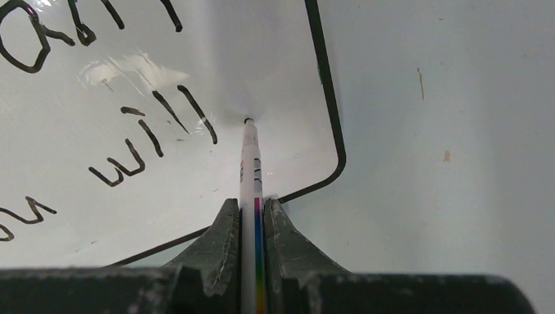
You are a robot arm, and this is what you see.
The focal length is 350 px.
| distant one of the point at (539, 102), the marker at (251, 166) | point at (539, 102) |
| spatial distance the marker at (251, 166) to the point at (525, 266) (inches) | 9 |
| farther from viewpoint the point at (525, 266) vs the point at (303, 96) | point at (525, 266) |
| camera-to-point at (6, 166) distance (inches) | 7 |
